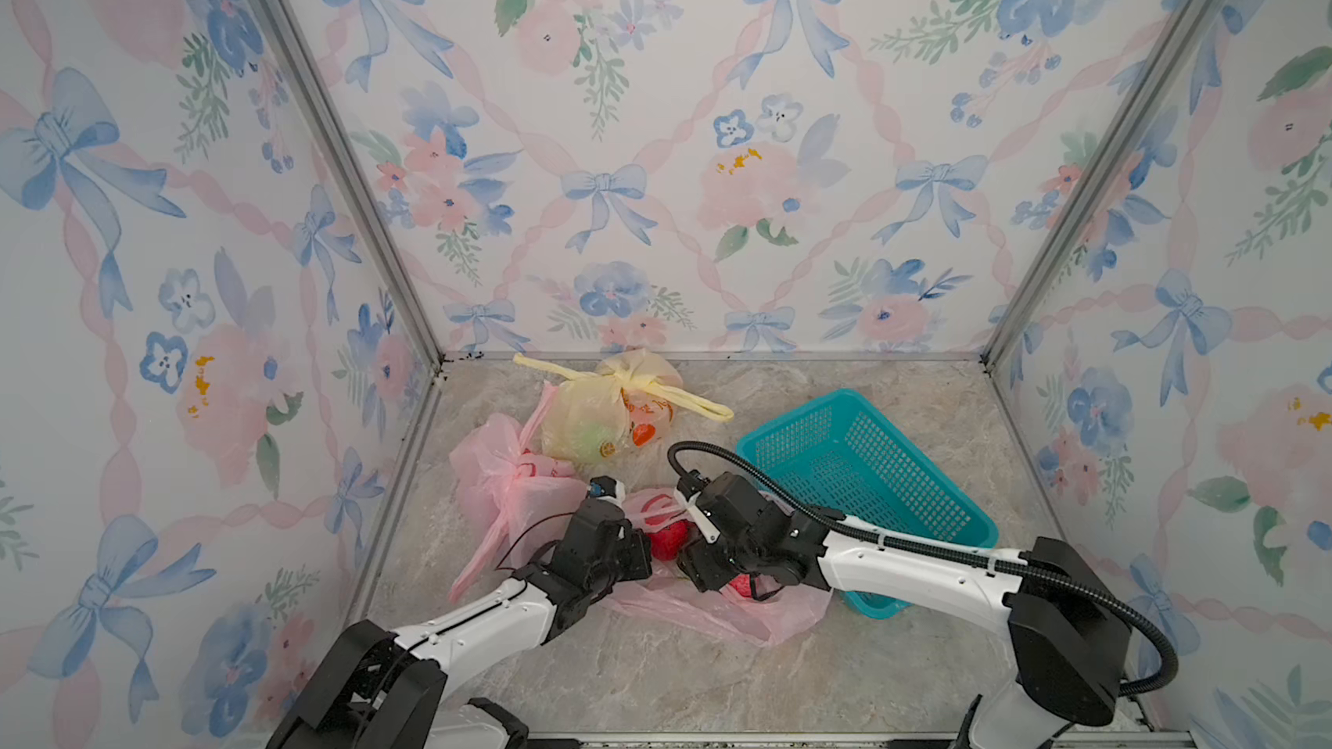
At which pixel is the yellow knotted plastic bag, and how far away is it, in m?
(628, 403), 1.044 m
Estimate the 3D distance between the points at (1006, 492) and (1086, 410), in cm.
18.9
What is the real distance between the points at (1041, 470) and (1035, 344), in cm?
24.6
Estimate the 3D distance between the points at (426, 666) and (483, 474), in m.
0.434
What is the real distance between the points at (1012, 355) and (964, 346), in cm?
9.3
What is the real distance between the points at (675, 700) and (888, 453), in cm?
52.6
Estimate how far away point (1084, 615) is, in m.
0.492
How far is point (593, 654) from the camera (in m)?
0.857
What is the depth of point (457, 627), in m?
0.516
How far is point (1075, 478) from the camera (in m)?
1.024
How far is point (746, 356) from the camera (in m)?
1.268
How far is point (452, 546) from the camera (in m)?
0.966
